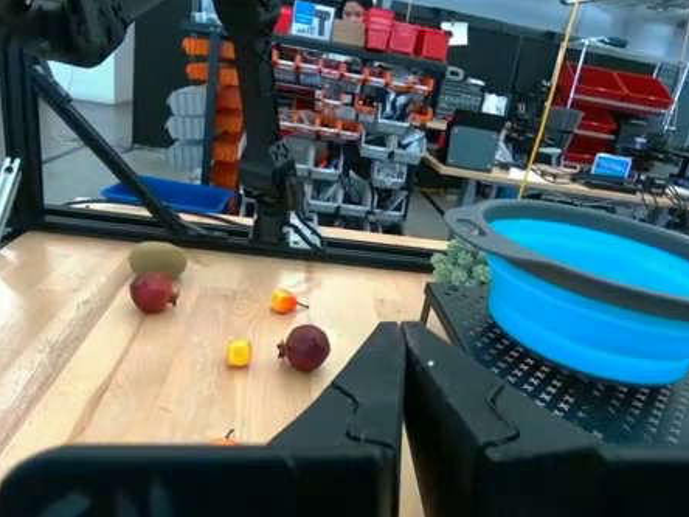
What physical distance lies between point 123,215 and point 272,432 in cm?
53.8

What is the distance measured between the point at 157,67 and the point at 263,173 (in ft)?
13.91

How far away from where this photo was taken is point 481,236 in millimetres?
314

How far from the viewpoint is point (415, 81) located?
238.7 centimetres

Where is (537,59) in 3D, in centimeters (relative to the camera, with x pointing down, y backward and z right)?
(-188.9, -474.1, 183.8)

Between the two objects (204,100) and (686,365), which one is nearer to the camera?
(686,365)

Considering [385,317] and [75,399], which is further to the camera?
[385,317]

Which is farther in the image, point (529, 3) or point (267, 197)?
point (529, 3)

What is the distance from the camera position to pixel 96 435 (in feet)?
1.33

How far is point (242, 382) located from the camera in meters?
0.50

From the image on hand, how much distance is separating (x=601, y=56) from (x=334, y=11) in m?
3.92

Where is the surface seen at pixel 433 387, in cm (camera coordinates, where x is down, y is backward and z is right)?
(2.0, -7.7, 1.4)

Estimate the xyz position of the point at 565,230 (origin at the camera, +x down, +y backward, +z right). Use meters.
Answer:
(-0.025, -0.438, 0.194)

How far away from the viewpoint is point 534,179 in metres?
2.49

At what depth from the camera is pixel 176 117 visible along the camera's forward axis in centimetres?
285.0

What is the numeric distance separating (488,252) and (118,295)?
1.593 feet

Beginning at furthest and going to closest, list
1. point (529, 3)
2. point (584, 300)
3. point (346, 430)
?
point (529, 3) > point (584, 300) > point (346, 430)

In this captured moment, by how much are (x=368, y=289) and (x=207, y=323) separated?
25.7 cm

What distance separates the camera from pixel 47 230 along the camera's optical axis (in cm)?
76.5

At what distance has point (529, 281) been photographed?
1.019 feet

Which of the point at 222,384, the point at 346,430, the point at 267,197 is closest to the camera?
the point at 346,430

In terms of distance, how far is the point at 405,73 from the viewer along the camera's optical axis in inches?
94.87

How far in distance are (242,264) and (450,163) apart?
185.8 centimetres
